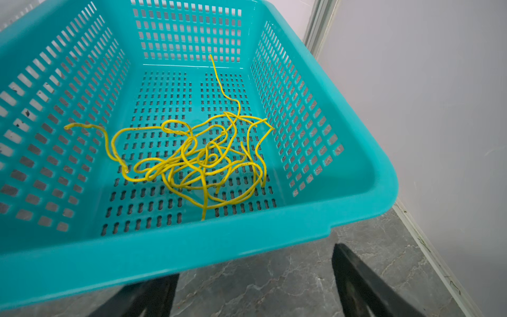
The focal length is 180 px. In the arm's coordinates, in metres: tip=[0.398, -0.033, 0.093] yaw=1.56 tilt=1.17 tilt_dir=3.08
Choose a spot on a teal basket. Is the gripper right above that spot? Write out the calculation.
Teal basket: pixel (192, 247)
Spot straight below the gripper: (254, 253)
Error right in the image ≈ -0.028 m
Error up in the image ≈ -0.003 m
Image right, in the arm's axes = (cos(yaw), sin(yaw)) = (cos(1.56), sin(1.56)) = (0.011, 1.000)
Image up, in the arm's axes = (-sin(yaw), cos(yaw)) = (-1.000, 0.011)
Move = error right × image right + error up × image up = -0.028 × (0.011, 1.000) + (-0.003) × (-1.000, 0.011) = (0.003, -0.028) m
New position = tip + move = (0.398, -0.033) + (0.003, -0.028) = (0.401, -0.061) m
Length of the move = √(0.003² + (-0.028)²) = 0.028 m
Lined up (within 0.02 m)? 0.028 ≥ 0.02, so no
